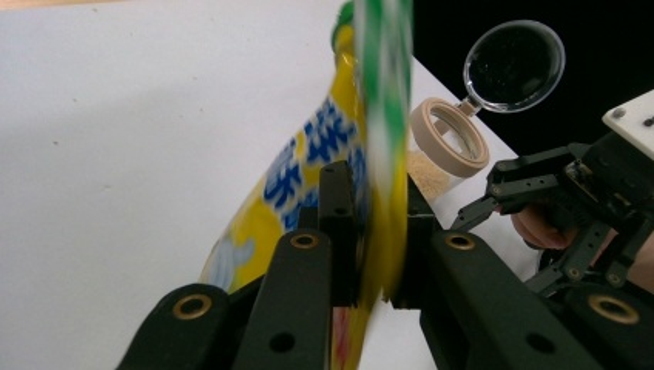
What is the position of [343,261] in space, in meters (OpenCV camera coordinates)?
(0.004, 0.019, 0.084)

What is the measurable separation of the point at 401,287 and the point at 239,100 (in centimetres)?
27.4

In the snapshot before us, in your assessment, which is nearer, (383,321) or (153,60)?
(383,321)

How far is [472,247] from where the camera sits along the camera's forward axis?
0.07 metres

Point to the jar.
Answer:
(448, 139)

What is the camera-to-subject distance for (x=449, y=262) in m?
0.07

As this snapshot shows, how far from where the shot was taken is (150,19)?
31.6cm

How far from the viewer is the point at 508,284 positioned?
0.06 meters

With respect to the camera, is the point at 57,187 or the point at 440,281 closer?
the point at 440,281

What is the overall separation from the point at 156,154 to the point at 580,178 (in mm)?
303

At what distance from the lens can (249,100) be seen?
1.057ft

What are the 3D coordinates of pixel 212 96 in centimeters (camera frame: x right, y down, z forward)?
(-10.4, -8.1, 30.3)

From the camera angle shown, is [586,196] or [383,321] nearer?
[586,196]

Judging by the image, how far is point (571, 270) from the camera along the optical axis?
213 millimetres

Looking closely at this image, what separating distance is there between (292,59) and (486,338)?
38.9cm

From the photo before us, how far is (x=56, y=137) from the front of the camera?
21.7 centimetres

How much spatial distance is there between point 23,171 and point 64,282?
74mm

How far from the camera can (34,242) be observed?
18.2 cm
